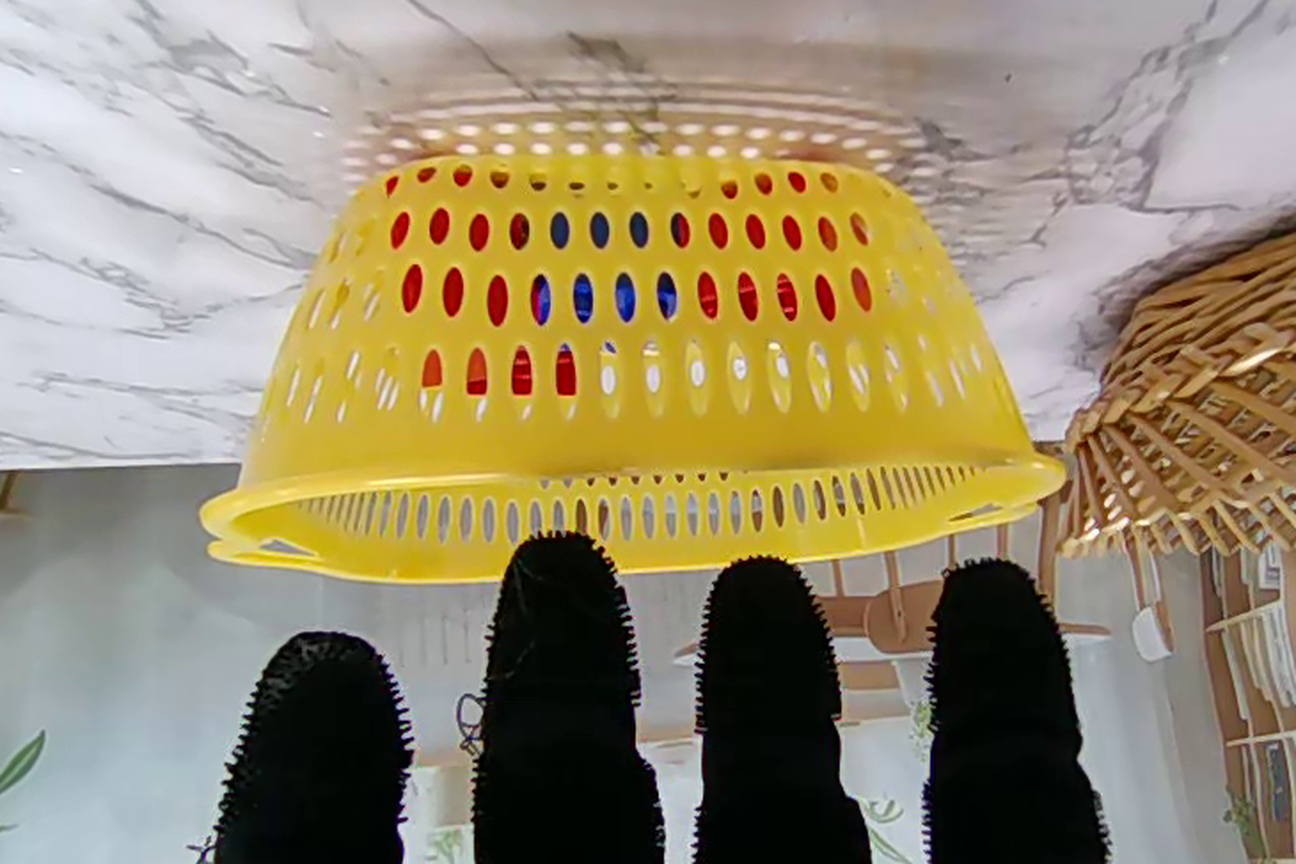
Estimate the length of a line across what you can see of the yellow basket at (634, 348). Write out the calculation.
Real size ≈ 12.7 cm
Edge pixels: (269, 377), (989, 345)
Size in the image = √((989 − 269)² + (377 − 345)²) = 721 px
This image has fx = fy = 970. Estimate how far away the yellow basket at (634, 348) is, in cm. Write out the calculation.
Depth = focal length × real size ÷ size in the image = 970 × 12.7 ÷ 721 = 17.1 cm
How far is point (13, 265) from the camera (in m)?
0.216
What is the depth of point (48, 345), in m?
0.266
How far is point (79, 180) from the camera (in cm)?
18.3
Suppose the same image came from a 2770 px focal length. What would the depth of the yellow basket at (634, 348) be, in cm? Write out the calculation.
Depth = focal length × real size ÷ size in the image = 2770 × 12.7 ÷ 721 = 48.8 cm
